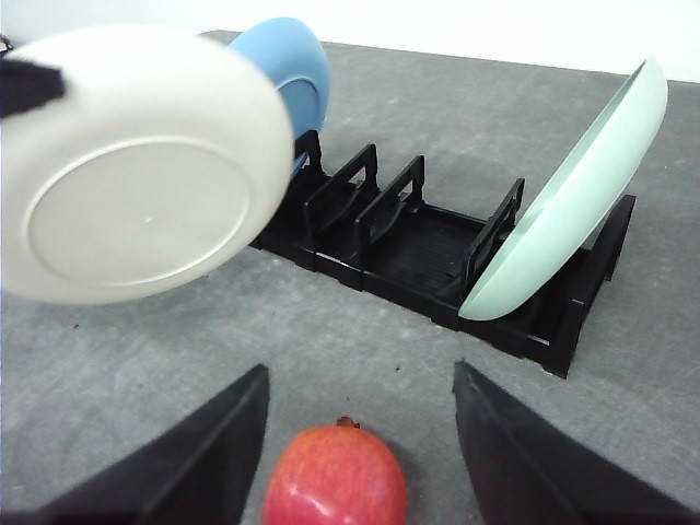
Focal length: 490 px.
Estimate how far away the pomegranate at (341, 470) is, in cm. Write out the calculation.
Physical size ≈ 6.9 cm
Endpoints: (273, 470), (401, 470)
Size in the image = 401 - 273 = 128 px
Depth = focal length * physical size / size in the image = 490 * 6.9 / 128 = 26.4 cm
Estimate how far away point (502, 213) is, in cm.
37.6
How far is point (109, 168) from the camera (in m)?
0.260
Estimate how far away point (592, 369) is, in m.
0.348
